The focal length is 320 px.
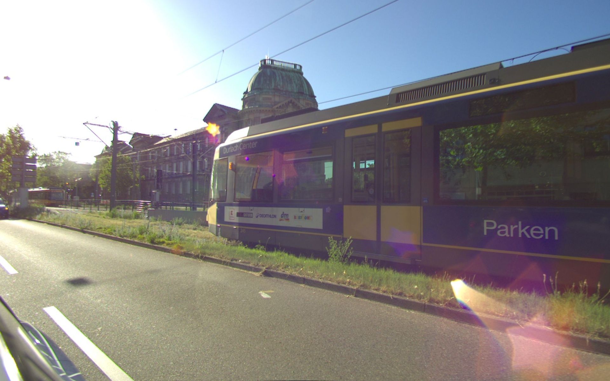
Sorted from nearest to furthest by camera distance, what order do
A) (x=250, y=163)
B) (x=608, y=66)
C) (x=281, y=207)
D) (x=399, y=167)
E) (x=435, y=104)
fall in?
(x=608, y=66), (x=435, y=104), (x=399, y=167), (x=281, y=207), (x=250, y=163)

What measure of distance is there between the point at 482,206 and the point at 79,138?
28.3m

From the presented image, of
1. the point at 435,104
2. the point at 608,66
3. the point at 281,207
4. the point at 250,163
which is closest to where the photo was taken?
the point at 608,66

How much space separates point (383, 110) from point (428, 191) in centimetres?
163

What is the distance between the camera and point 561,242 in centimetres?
403

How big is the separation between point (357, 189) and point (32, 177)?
36041 mm

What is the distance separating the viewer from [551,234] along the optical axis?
4110mm

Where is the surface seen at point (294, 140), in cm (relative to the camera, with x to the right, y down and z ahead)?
(-14, -108, 720)

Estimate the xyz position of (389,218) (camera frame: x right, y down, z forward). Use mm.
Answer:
(1582, 496, 5604)

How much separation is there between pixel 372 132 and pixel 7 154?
41641mm

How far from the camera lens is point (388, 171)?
569 centimetres

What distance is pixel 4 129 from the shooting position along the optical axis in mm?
33878

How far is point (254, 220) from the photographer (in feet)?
26.2

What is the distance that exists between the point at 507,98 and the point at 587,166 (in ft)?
4.27

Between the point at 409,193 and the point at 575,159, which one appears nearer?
the point at 575,159

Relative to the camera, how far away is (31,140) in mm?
35509

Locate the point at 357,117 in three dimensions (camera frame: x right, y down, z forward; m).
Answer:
(1.11, -1.35, 6.17)

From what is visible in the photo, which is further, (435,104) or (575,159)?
(435,104)

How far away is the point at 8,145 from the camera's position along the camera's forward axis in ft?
112

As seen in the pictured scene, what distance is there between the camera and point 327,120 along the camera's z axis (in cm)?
659

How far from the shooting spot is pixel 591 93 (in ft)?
12.9

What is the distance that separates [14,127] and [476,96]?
4503 cm

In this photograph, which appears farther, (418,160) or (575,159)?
(418,160)
